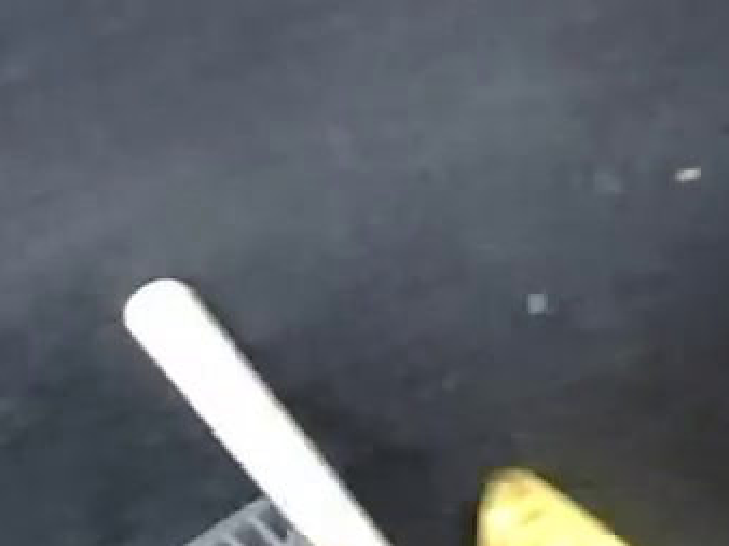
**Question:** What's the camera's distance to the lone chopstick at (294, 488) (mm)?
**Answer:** It's roughly 121 millimeters from the lens.

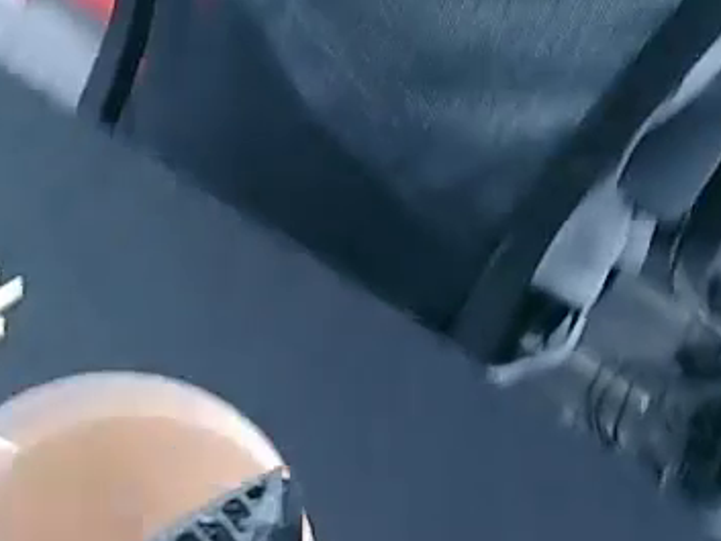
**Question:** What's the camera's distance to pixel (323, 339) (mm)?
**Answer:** It's roughly 479 millimeters from the lens.

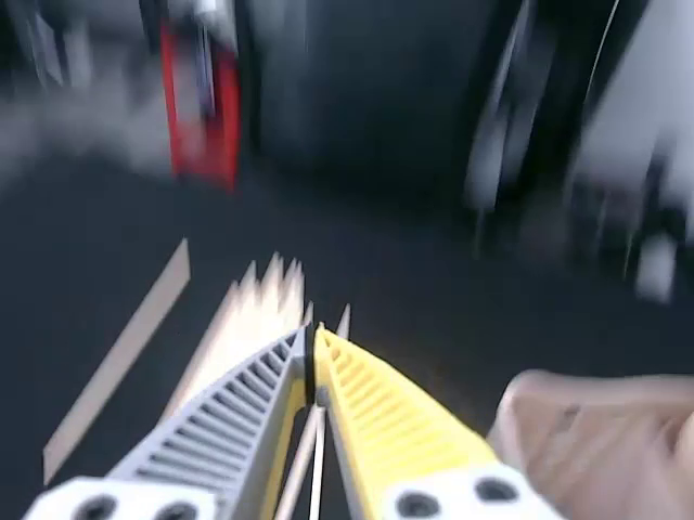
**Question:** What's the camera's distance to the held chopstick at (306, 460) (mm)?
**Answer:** It's roughly 335 millimeters from the lens.

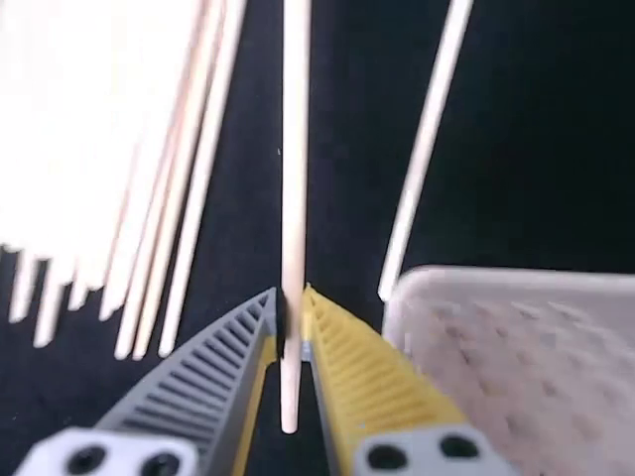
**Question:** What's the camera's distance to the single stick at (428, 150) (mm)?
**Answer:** It's roughly 177 millimeters from the lens.

